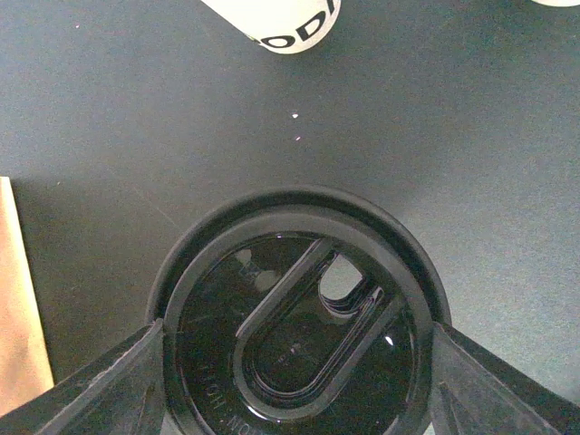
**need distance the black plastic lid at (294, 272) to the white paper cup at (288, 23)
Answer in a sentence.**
My estimate is 5.6 inches.

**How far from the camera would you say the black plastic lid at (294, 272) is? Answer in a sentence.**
The depth is 3.7 inches.

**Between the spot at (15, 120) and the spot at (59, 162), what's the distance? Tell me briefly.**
About 2.4 inches apart.

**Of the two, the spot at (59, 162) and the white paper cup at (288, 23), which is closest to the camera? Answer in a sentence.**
I'd say the white paper cup at (288, 23).

